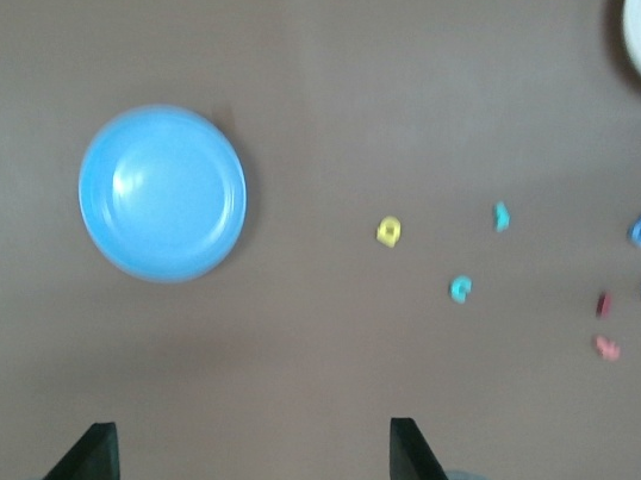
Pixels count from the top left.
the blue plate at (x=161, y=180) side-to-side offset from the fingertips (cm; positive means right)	-14.1
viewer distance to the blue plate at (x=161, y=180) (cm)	55.7
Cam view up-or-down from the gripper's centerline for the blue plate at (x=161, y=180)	up
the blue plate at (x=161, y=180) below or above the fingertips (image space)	above
